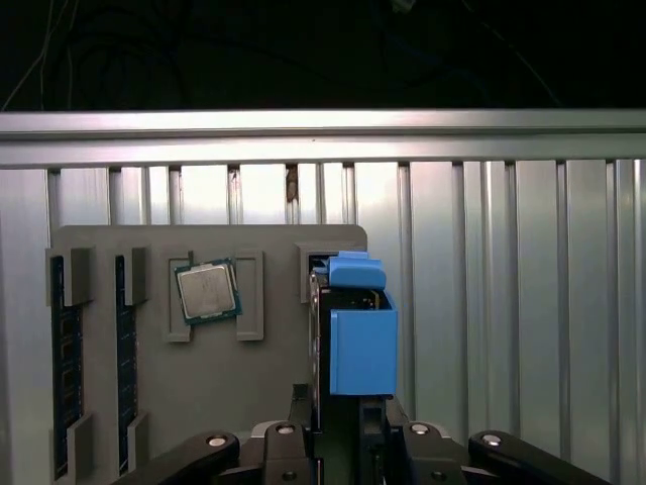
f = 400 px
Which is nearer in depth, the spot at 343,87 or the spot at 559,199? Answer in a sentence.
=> Of the two, the spot at 343,87 and the spot at 559,199, the one nearest the camera is the spot at 559,199.
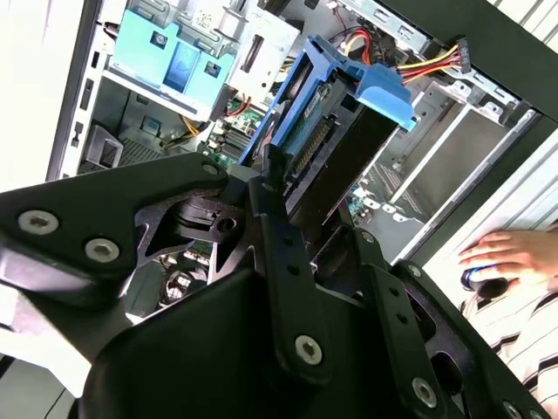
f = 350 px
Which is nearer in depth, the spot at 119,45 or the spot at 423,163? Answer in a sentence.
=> Of the two, the spot at 119,45 and the spot at 423,163, the one nearest the camera is the spot at 119,45.
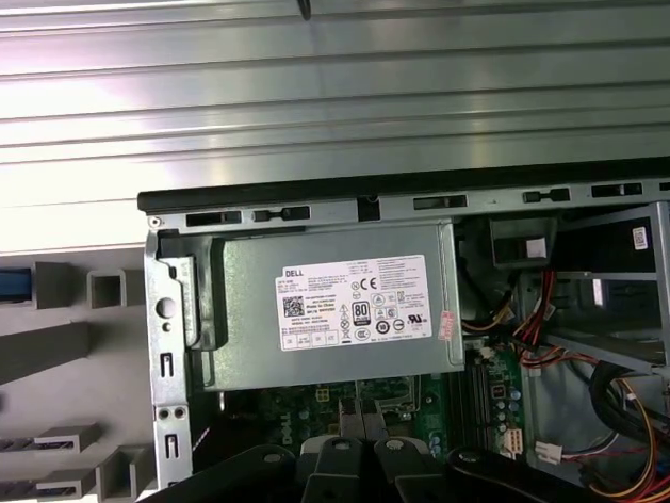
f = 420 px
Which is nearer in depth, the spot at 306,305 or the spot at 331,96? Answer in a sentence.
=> Of the two, the spot at 306,305 and the spot at 331,96, the one nearest the camera is the spot at 306,305.
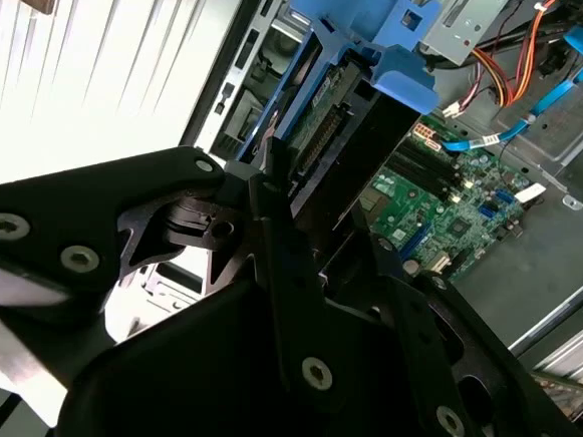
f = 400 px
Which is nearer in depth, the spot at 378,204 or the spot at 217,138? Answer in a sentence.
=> Of the two, the spot at 378,204 and the spot at 217,138, the one nearest the camera is the spot at 217,138.
